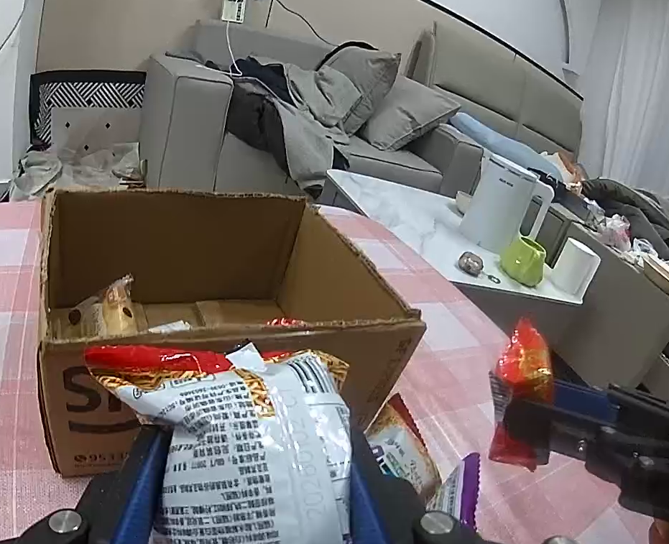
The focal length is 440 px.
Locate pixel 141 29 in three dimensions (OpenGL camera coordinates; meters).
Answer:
(-0.829, 1.162, -1.697)

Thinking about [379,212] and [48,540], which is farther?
[379,212]

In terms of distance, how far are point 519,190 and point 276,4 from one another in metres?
1.594

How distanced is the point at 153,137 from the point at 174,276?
1.408 meters

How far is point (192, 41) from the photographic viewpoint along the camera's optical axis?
183.8 centimetres

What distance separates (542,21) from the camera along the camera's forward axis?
2.710m

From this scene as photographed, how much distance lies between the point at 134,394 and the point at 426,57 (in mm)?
2695

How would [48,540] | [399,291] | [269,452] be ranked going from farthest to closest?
[399,291] → [269,452] → [48,540]

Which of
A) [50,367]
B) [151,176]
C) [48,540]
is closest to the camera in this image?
[48,540]

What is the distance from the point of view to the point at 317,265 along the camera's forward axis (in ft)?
1.124

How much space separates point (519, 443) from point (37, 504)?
10.03 inches

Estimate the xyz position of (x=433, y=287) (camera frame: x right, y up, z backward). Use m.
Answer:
(0.128, -0.018, -0.561)

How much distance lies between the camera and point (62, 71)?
62.37 inches

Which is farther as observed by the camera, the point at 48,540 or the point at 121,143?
the point at 121,143

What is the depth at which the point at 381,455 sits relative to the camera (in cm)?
22.5

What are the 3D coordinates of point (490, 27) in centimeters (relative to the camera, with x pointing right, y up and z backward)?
(111.7, 165.4, -254.3)

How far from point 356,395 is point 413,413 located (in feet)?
0.319

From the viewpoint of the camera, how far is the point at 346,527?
9.5cm

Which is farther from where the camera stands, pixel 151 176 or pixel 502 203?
pixel 151 176

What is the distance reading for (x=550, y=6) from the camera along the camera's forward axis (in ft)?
8.765

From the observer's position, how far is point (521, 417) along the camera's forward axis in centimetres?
18.2

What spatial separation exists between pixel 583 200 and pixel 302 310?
4.911 feet

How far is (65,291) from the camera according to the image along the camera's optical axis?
0.287 meters
